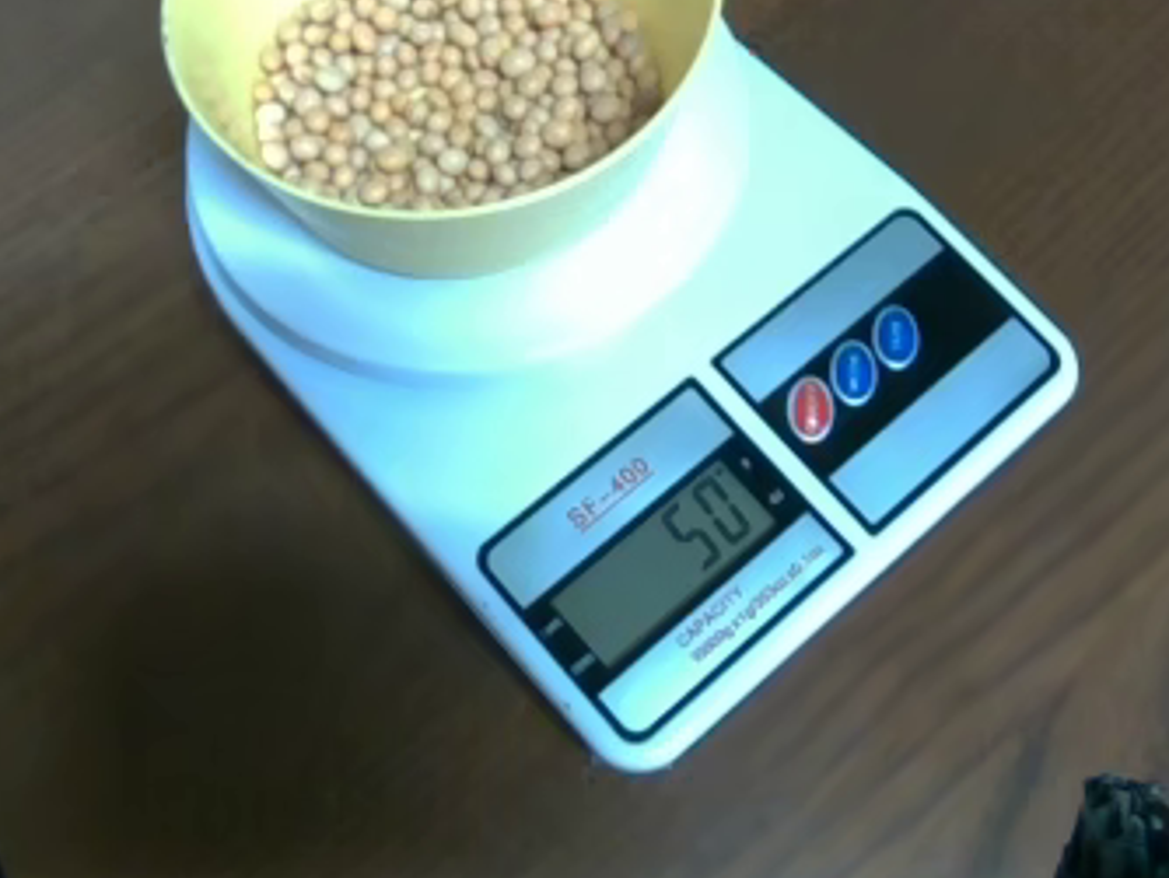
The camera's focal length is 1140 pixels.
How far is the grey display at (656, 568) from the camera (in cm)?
26.3
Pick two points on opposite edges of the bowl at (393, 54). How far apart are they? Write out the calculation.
True span: about 11.3 cm
Edges: (166, 54), (705, 54)
Span in pixels = 705 - 166 = 539 px
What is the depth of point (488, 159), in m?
0.257
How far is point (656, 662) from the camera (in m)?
0.248
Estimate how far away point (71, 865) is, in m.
0.252
